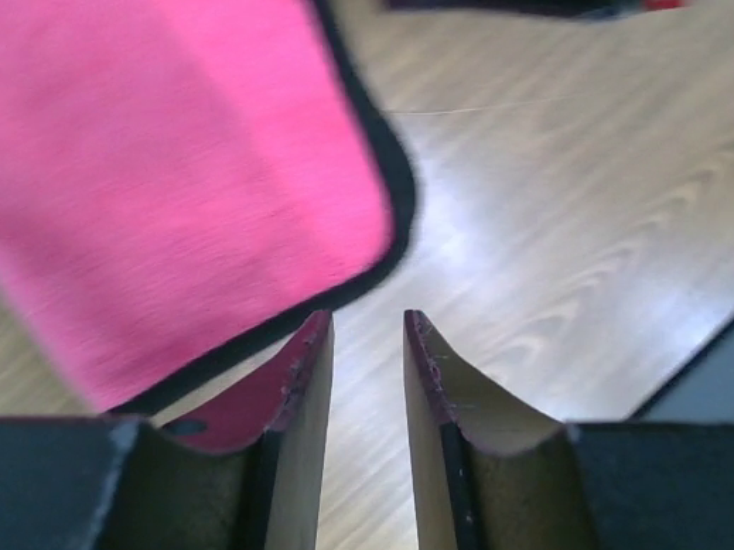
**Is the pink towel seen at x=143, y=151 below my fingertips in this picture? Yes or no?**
No

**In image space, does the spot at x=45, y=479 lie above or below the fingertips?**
Below

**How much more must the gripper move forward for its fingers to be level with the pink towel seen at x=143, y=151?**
About 6.7cm

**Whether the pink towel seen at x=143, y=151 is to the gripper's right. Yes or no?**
No

